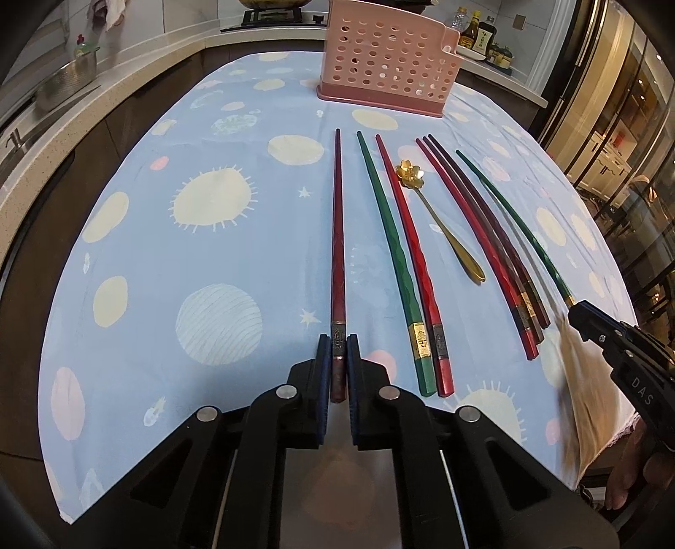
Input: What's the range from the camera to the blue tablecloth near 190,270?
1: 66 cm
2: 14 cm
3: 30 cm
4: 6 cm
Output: 2
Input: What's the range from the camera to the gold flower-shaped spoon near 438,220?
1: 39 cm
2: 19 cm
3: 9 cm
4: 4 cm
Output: 2
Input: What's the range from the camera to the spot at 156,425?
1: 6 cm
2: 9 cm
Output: 2
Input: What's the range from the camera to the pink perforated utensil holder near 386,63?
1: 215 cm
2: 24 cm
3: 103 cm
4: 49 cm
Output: 2
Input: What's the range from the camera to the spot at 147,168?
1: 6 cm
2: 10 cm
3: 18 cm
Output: 3
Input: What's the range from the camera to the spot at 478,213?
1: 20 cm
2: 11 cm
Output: 1
